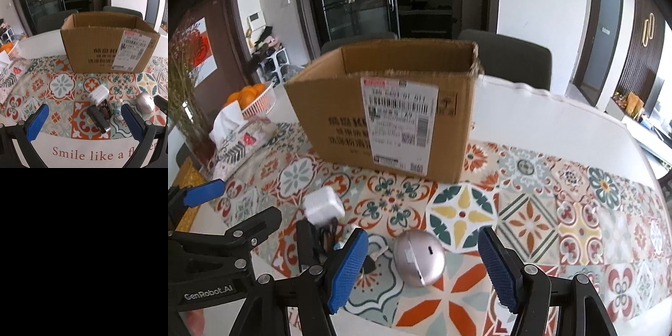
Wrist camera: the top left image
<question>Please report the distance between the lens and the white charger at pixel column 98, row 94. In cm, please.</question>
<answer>Approximately 18.6 cm.</answer>
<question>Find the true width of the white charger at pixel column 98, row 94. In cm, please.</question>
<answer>My estimate is 3.3 cm.</answer>
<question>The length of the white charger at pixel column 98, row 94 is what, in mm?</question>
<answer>I'd put the white charger at pixel column 98, row 94 at 47 mm.</answer>
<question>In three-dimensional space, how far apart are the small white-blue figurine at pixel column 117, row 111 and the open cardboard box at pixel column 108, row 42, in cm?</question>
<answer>It's about 15.2 cm.</answer>
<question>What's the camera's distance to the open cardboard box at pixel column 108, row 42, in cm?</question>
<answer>Its depth is about 17.2 cm.</answer>
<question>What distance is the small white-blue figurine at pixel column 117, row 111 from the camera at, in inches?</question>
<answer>About 7.1 in.</answer>
